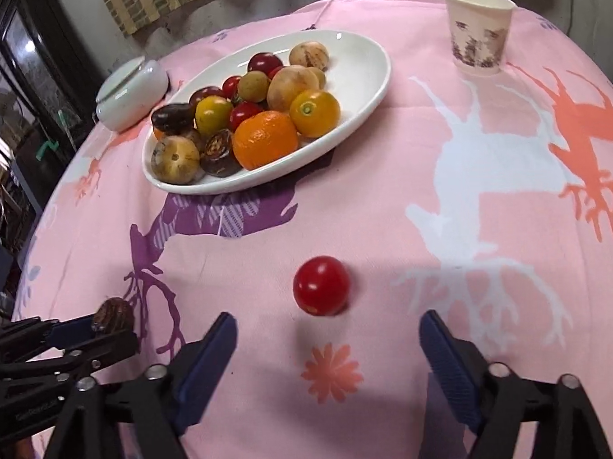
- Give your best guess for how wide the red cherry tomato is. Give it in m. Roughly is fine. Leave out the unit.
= 0.03
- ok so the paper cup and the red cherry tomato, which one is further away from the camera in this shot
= paper cup
